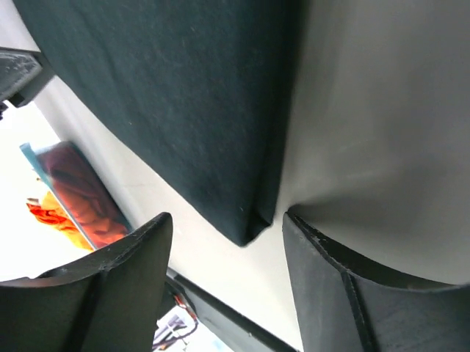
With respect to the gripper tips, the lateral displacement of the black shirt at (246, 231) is 1 cm right.
